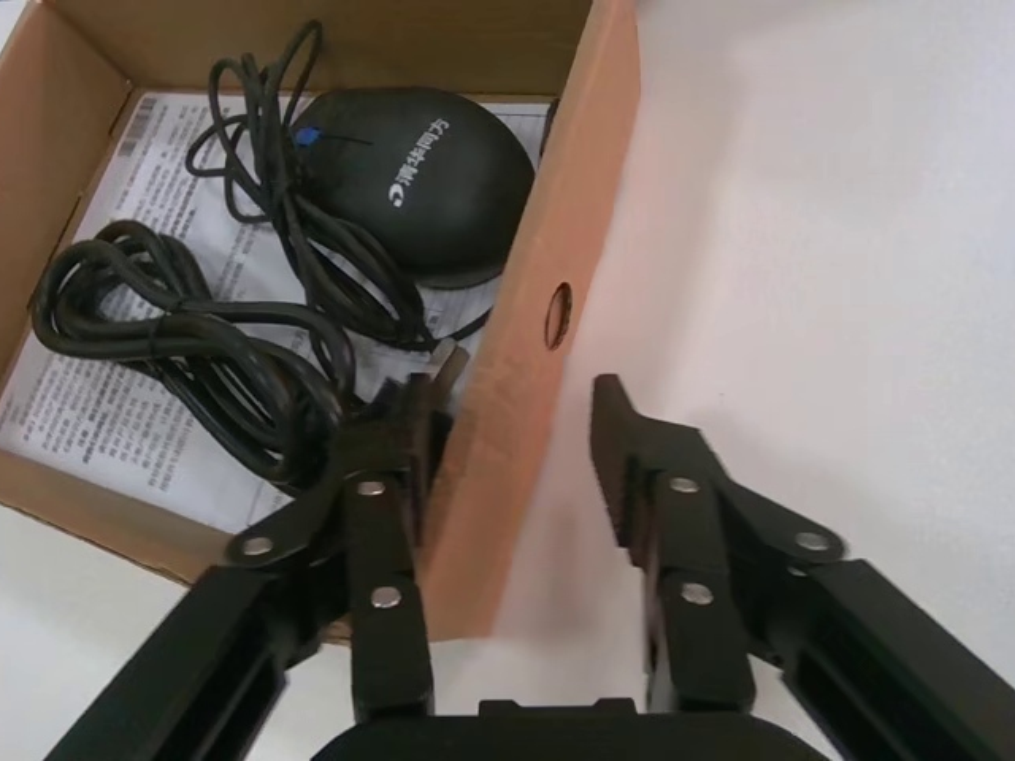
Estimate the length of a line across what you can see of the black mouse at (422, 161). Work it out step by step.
Actual size ≈ 5.0 cm
Edge pixels: (369, 231), (470, 100)
Apparent size = sqrt((470 - 369)^2 + (231 - 100)^2) = 165 px
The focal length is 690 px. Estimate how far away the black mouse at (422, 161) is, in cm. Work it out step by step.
Depth = focal length * actual size / apparent size = 690 * 5.0 / 165 = 20.9 cm
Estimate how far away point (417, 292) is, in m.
0.221
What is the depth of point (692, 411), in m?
0.196
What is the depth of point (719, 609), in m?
0.089
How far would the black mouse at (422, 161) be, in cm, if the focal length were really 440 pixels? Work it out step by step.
Depth = focal length * actual size / apparent size = 440 * 5.0 / 165 = 13.3 cm
